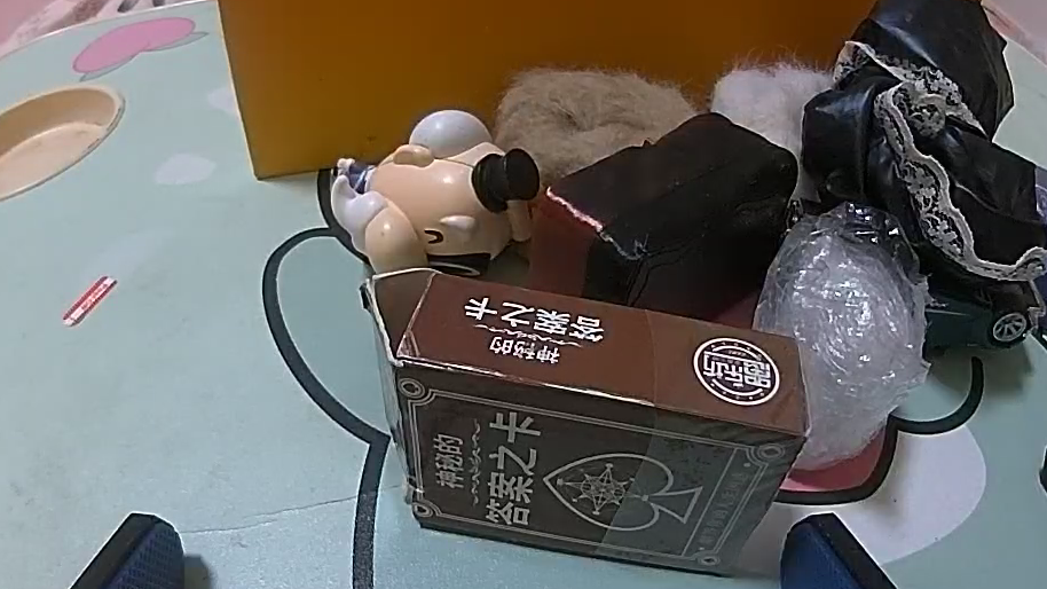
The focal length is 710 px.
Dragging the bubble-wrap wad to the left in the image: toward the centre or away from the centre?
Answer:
toward the centre
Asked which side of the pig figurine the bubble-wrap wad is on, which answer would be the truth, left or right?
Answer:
right
